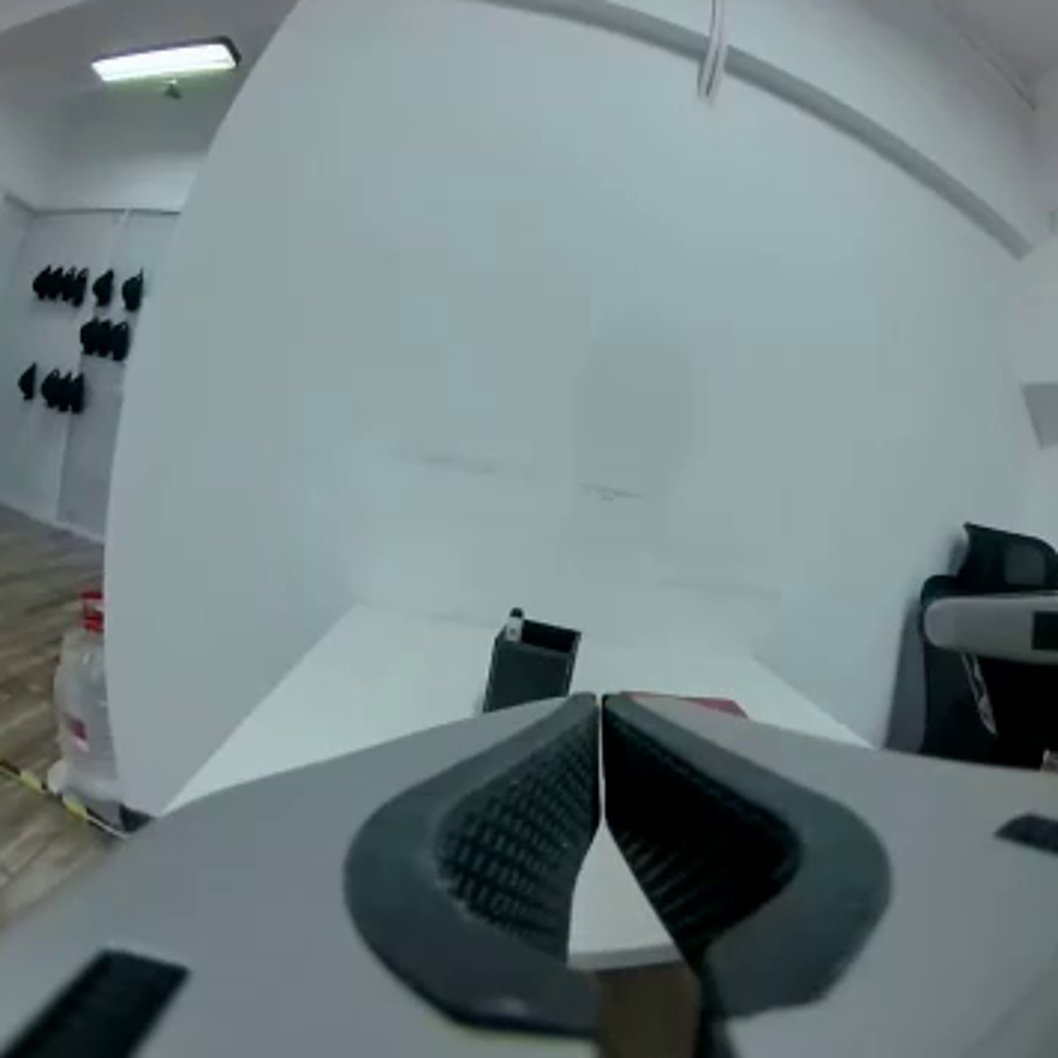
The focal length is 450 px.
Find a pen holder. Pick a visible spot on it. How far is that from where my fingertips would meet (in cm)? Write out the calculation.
Where the fingertips would meet: at (621, 687), depth ≈ 11.0 cm
Pen holder: at (526, 663), depth ≈ 45.5 cm
Ahead = object depth - fingertip depth = 45.5 - 11.0 = 34.5 cm
Right of the fingertips ≈ -7.7 cm
Down from the fingertips ≈ 14.0 cm
Distance = √(ahead² + right² + down²) = √(34.5² + (-7.7)² + 14.0²) = 38.0 cm
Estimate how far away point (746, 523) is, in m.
0.877
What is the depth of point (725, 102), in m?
0.857
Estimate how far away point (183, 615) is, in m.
0.656
